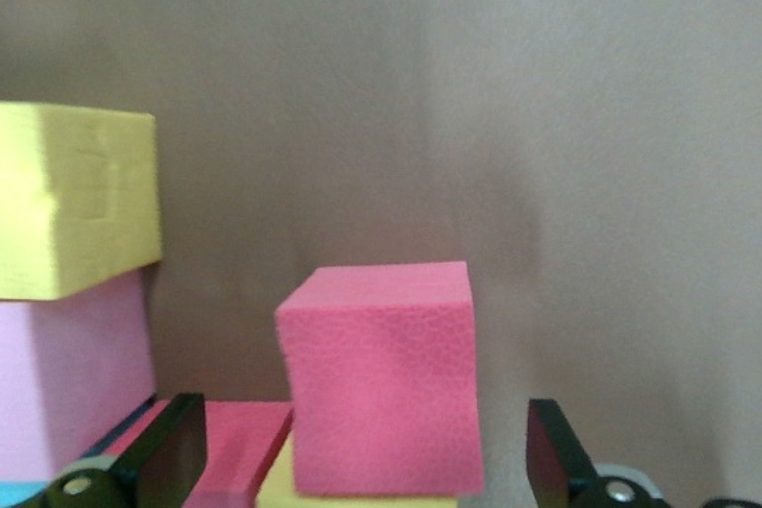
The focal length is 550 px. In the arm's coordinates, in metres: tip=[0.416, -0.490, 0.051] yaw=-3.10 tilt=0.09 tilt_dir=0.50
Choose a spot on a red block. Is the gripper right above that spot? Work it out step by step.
Red block: pixel (381, 376)
Where the gripper would land: (368, 427)
Gap right in the picture ≈ 0.005 m
Gap up in the picture ≈ 0.017 m
Picture right, in the arm's axes = (cos(yaw), sin(yaw)) = (cos(-3.10), sin(-3.10)) = (-0.999, -0.042)
Picture up, in the arm's axes = (-sin(yaw), cos(yaw)) = (0.042, -0.999)
Move = gap right × picture right + gap up × picture up = 0.005 × (-0.999, -0.042) + 0.017 × (0.042, -0.999) = (-0.004, -0.017) m
New position = tip + move = (0.416, -0.490) + (-0.004, -0.017) = (0.412, -0.507) m
Distance to move = √((-0.004)² + (-0.017)²) = 0.017 m
Lined up (within 0.02 m)? 0.017 < 0.02, so yes
